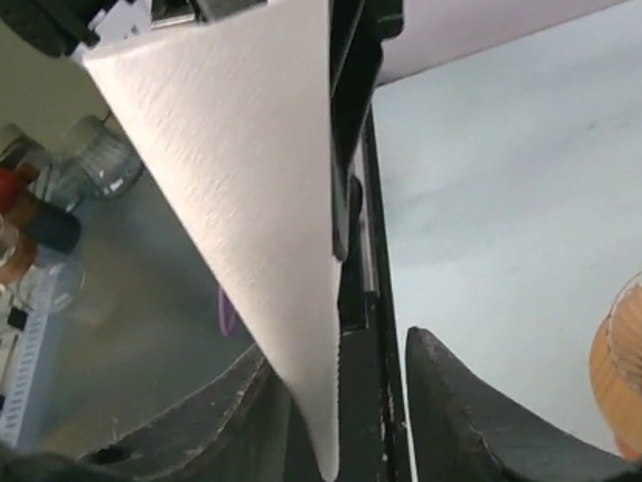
From where this photo was taken, how far away is point column 495, row 243? Answer: 60.9 centimetres
Estimate how far from the lens point column 401, row 419 is. Answer: 8.7 centimetres
which of point column 103, row 148 and point column 607, row 249 does the camera see from farther away Answer: point column 103, row 148
Say the depth of point column 30, row 164. Answer: 90.8 centimetres
Work out how far point column 38, row 45 is from the camera's viewpoint. Answer: 46.9 centimetres
Depth of point column 521, row 24 from the viewer? Answer: 80.1 centimetres
How far apart are point column 607, row 249 and point column 38, row 45 in real space, point to point? Answer: 50.8 centimetres
how far point column 30, row 164 from point column 401, row 419 Answer: 93.9 centimetres
